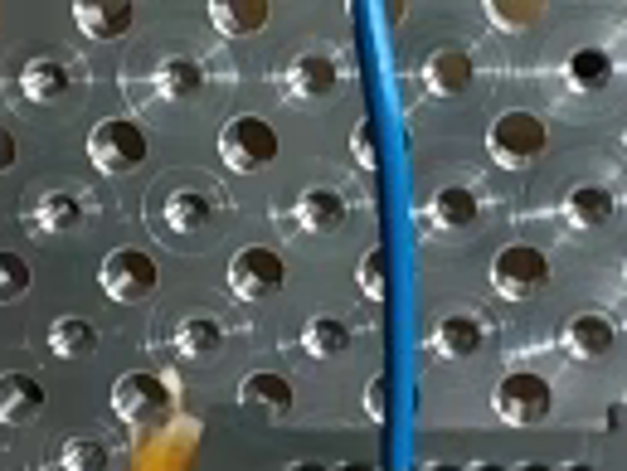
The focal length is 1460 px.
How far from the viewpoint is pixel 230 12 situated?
21.7cm

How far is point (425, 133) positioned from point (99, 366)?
64 mm

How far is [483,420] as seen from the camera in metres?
0.22

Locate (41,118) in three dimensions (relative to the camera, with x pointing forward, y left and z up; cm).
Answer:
(22.3, 4.1, 1.7)

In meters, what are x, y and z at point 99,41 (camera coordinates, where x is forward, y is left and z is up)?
(0.219, 0.031, 0.029)

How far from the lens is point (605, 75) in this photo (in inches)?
8.23

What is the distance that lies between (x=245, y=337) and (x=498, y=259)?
1.61 inches

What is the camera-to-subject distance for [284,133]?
217mm

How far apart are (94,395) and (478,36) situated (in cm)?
8.3

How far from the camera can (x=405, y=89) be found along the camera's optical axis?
0.696ft

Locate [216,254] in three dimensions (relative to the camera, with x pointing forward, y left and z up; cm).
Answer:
(22.4, 1.5, -0.3)

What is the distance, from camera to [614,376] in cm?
21.8

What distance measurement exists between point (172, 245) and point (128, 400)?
0.090 feet

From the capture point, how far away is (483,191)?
0.704ft

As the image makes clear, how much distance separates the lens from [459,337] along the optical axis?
0.22 m

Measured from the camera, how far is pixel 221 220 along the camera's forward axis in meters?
0.22
